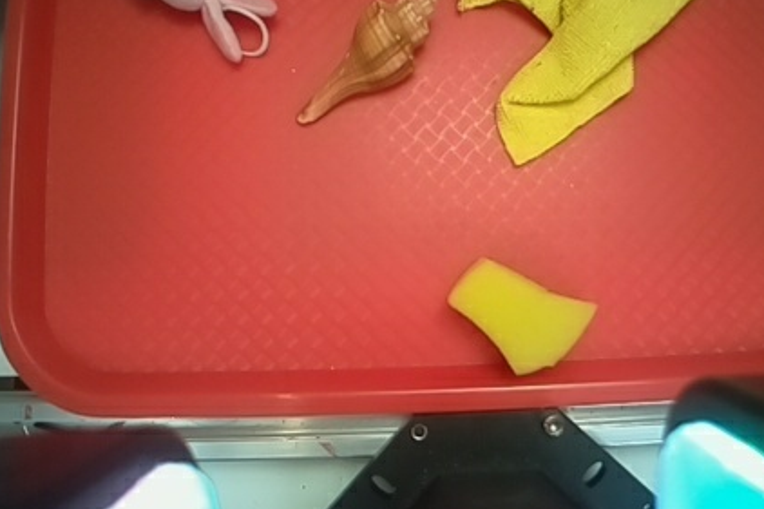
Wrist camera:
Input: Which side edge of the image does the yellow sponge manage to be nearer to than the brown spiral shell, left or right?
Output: Right
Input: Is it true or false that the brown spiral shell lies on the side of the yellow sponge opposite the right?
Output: True
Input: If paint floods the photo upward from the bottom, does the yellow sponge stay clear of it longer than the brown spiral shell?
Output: No
